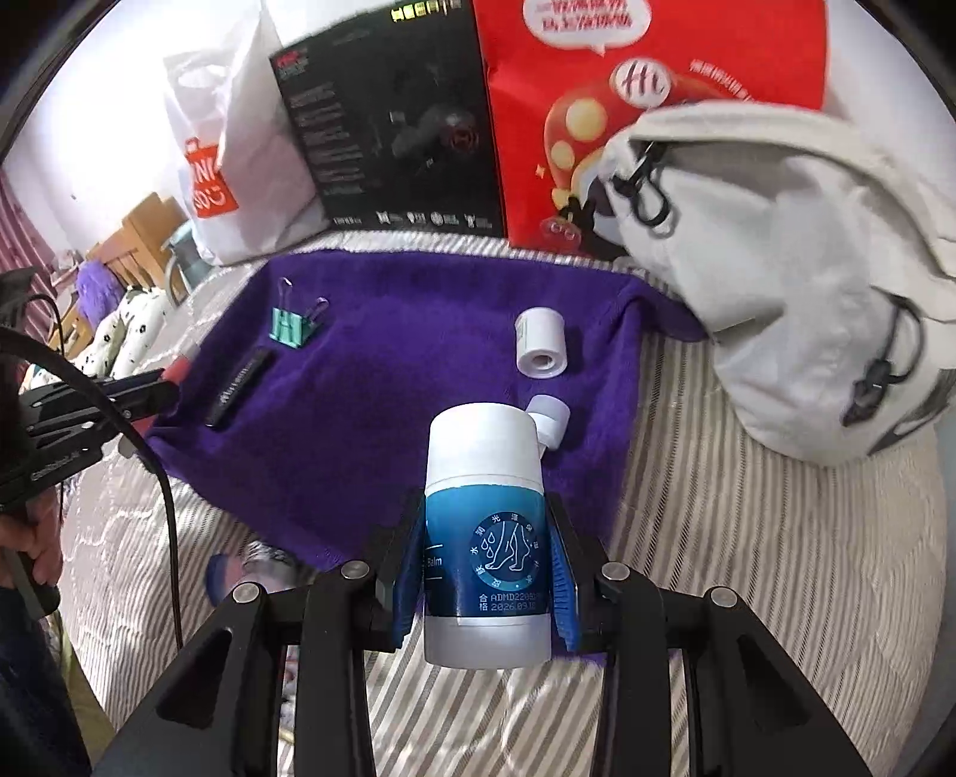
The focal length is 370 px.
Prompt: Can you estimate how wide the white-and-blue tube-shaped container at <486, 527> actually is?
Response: 33 millimetres wide.

